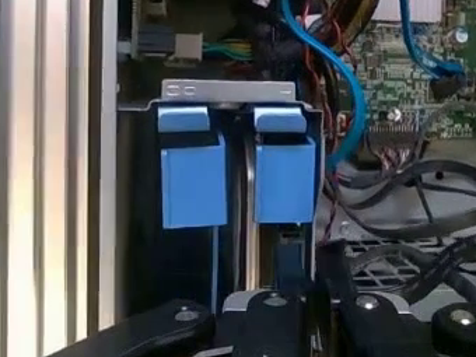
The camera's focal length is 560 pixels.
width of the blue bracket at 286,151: 2.0 centimetres
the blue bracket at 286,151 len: 3.9 centimetres
